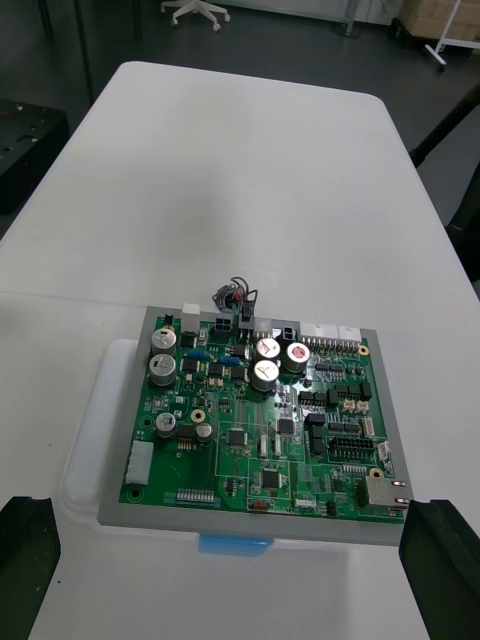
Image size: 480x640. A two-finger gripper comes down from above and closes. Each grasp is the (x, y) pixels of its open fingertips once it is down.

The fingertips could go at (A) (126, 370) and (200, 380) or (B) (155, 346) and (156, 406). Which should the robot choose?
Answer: A

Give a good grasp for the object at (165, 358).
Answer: [[124, 373], [201, 373]]

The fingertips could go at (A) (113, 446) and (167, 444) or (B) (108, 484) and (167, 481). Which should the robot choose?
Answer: B

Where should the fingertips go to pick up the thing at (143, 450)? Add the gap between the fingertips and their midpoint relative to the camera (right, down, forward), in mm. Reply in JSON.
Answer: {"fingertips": [[111, 462], [169, 466]], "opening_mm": 35, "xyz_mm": [-57, 87, 238]}

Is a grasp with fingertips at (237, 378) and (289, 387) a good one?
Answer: Yes

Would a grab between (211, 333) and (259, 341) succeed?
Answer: No

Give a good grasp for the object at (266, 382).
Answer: [[223, 362], [305, 400]]

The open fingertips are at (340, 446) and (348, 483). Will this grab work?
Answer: No

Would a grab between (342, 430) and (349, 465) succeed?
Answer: Yes

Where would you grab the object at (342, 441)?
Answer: [[320, 444], [383, 450]]

